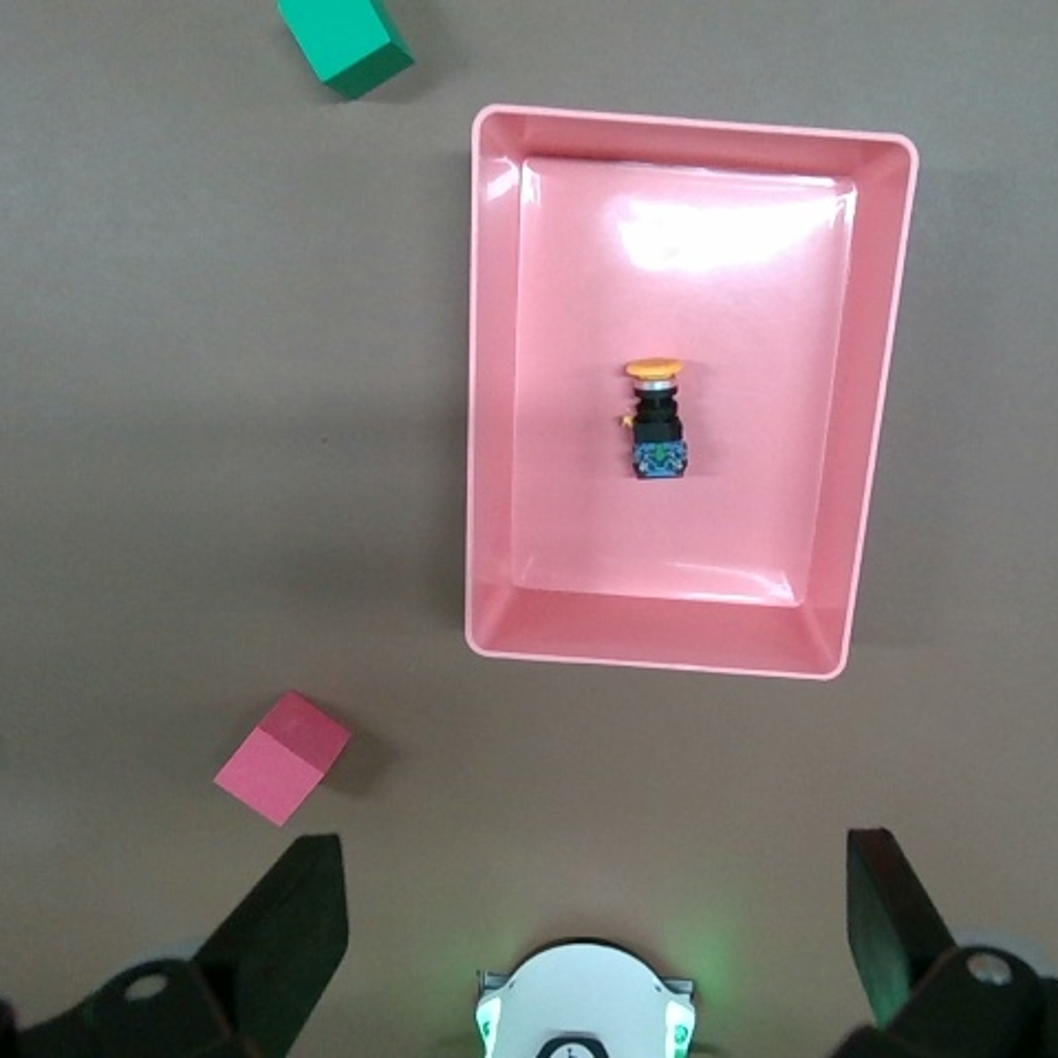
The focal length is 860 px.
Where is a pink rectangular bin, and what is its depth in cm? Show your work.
Location: (732, 252)
Opposite edges: (473, 379), (879, 409)
Size in pixels = sqrt((879 - 473)^2 + (409 - 379)^2) = 407 px
Real size ≈ 24.3 cm
Depth = focal length * real size / size in pixels = 860 * 24.3 / 407 = 51.3 cm
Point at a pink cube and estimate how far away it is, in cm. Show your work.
Location: (292, 748)
Opposite edges: (252, 734), (316, 784)
Size in pixels = sqrt((316 - 252)^2 + (784 - 734)^2) = 81 px
Real size ≈ 5.9 cm
Depth = focal length * real size / size in pixels = 860 * 5.9 / 81 = 62.6 cm
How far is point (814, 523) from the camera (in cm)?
61.7
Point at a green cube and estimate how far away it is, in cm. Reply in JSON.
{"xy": [351, 42], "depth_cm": 49.2}
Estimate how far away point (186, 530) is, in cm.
63.0
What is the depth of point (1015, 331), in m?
0.577
